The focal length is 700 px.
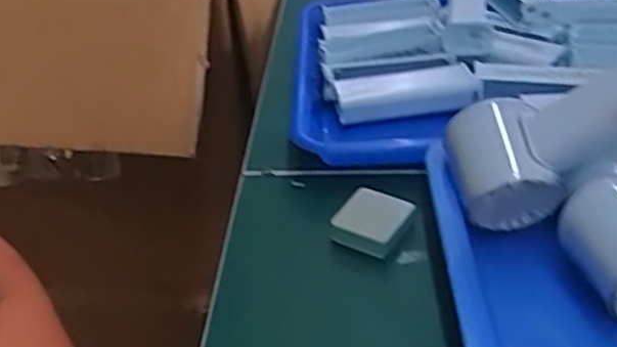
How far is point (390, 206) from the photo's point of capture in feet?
1.434

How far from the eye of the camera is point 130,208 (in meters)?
0.794

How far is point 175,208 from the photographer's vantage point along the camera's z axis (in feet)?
2.528

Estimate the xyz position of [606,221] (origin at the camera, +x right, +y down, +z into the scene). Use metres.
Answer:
(0.147, 0.024, 0.349)

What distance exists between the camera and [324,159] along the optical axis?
1.574 ft

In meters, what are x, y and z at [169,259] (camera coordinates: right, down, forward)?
(-0.156, 0.096, 0.786)

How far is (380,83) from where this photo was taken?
1.744ft

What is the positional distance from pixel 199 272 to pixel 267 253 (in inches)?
14.39

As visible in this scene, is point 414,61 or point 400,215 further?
point 414,61

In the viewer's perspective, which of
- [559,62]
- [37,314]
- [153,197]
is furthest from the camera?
[153,197]

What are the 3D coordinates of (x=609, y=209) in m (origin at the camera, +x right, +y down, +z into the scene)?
(0.151, 0.018, 0.354)

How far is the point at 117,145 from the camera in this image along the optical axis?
22.62 inches

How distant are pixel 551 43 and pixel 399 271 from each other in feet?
0.842

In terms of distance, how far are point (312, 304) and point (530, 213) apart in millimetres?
134

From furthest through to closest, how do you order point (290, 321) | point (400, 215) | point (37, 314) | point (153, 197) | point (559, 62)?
point (153, 197)
point (559, 62)
point (400, 215)
point (290, 321)
point (37, 314)

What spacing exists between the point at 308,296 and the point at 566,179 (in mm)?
155

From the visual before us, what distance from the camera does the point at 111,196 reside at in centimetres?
79.9

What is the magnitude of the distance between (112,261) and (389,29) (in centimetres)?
42.7

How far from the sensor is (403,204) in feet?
1.419

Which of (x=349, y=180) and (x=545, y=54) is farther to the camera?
(x=545, y=54)

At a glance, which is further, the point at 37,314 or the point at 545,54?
the point at 545,54

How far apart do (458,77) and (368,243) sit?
6.86 inches

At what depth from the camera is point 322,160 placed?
48.1 cm
